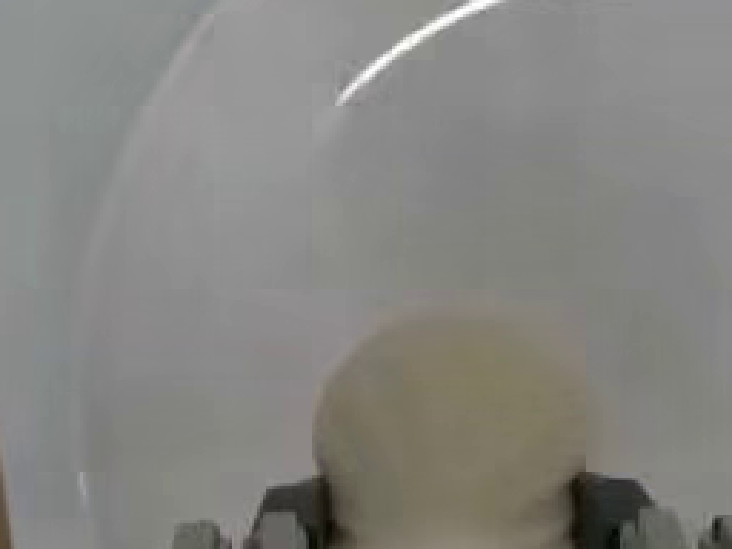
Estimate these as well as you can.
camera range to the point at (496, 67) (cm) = 26.5
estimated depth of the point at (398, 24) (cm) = 26.1
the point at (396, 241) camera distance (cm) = 27.2
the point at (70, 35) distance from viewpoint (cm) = 28.2
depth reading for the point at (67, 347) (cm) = 28.6
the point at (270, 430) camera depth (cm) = 27.4
